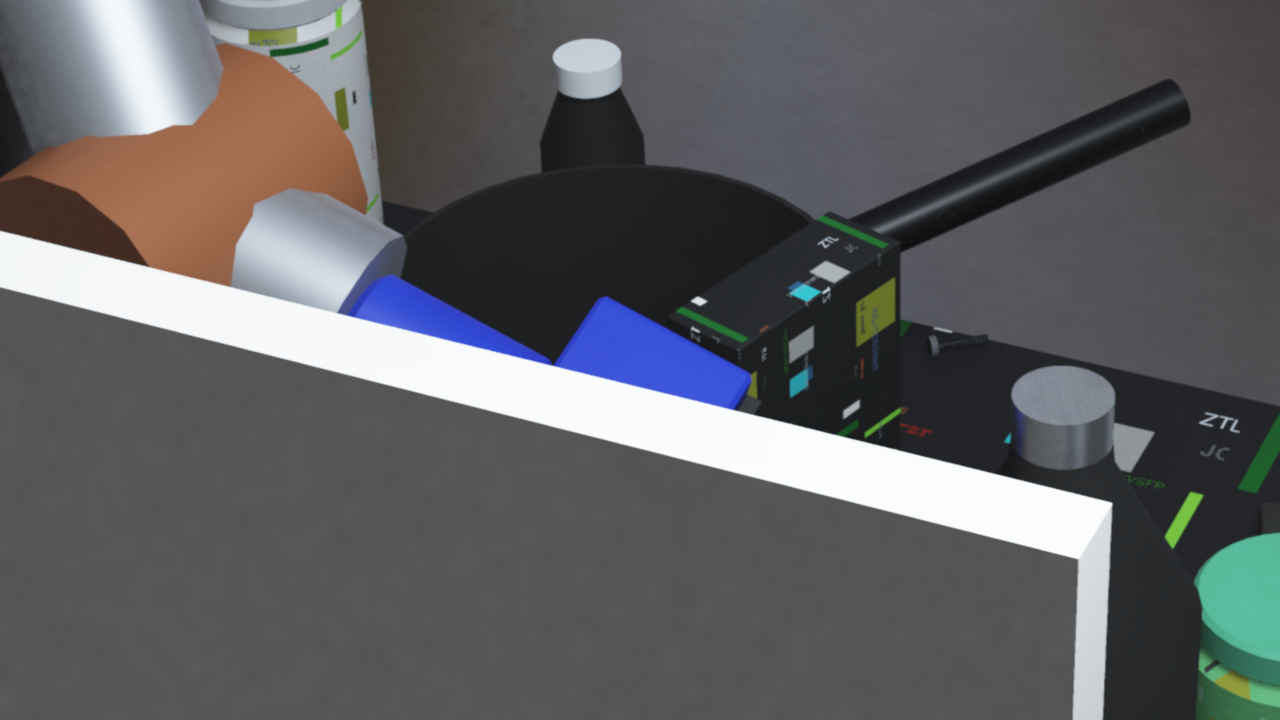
(1) In this picture, how far from the camera is the point at x=1255, y=554? Give it in m.
Solution: Roughly 1.26 m
(2) what depth is the point at x=611, y=55 at
Give it in m.
Solution: Roughly 1.52 m
(3) Estimate depth: the point at x=985, y=466. Give it in m.
Solution: Roughly 1.50 m
(4) From this vantage point, how far off is the point at x=690, y=298? Give it in m.
Solution: Roughly 1.53 m
(5) Say the depth of the point at x=718, y=264. Give it in m.
Solution: Roughly 1.51 m
(6) What's the range from the camera to the point at x=569, y=286? Give it in m.
Solution: Roughly 1.53 m
(7) How far into the scene is the point at x=301, y=68, counting from the camera? Give it in m.
Solution: Roughly 1.57 m
